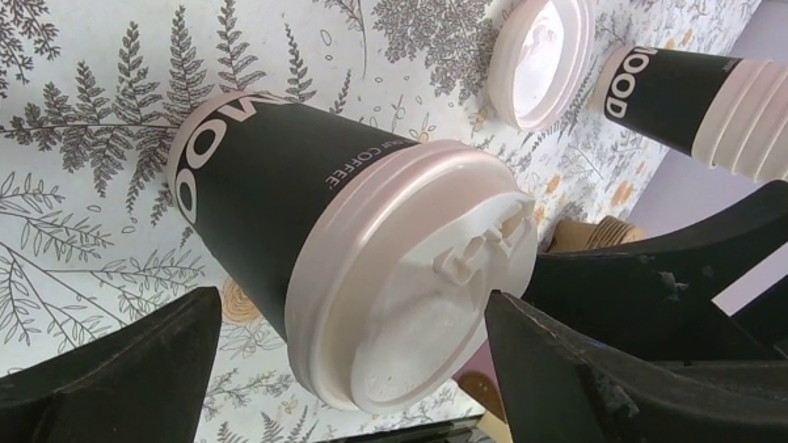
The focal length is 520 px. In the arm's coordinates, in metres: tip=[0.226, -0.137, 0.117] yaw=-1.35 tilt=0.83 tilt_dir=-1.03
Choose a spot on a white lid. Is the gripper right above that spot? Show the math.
White lid: pixel (396, 275)
Going straight down, the gripper lands at: (353, 302)
Offset right in the image ≈ -0.001 m
Offset up in the image ≈ 0.021 m
Image right, in the arm's axes = (cos(yaw), sin(yaw)) = (cos(-1.35), sin(-1.35)) = (0.219, -0.976)
Image up, in the arm's axes = (-sin(yaw), cos(yaw)) = (0.976, 0.219)
Move = offset right × image right + offset up × image up = -0.001 × (0.219, -0.976) + 0.021 × (0.976, 0.219) = (0.020, 0.006) m
Goal = tip + move = (0.226, -0.137) + (0.020, 0.006) = (0.246, -0.131) m
Length of the move = √(0.020² + 0.006²) = 0.021 m
Lined up (within 0.02 m)? 0.021 ≥ 0.02, so no
